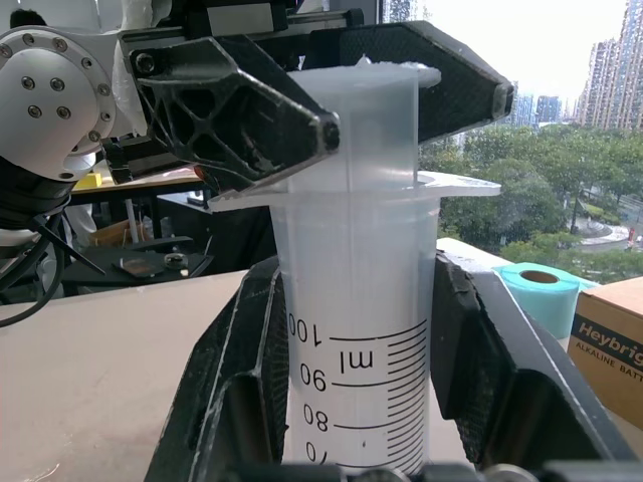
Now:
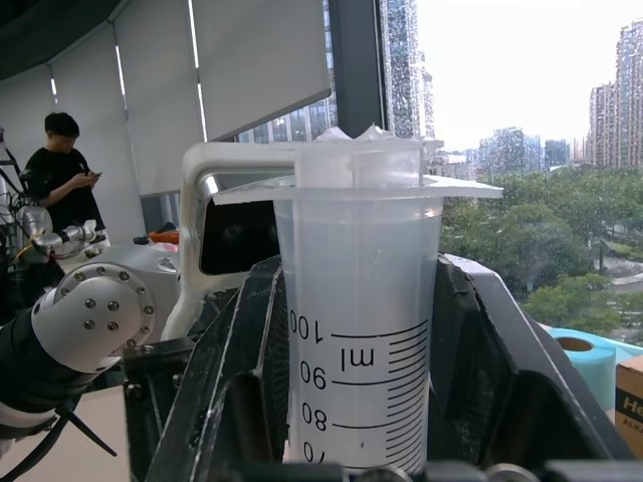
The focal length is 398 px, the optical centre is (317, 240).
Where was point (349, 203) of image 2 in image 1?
moved
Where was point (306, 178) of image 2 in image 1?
moved
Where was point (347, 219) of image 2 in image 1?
moved
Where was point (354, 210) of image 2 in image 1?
moved
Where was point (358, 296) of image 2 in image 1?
moved
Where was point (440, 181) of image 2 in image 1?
on the gripper
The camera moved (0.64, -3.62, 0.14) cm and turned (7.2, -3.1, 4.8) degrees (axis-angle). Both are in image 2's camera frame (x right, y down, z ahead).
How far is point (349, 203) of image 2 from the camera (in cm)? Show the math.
In image 1: it moved, so can't triangulate
Estimated depth ~ 7.2 cm
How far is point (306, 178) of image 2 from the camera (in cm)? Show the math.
In image 1: it moved, so can't triangulate
Estimated depth ~ 7.5 cm
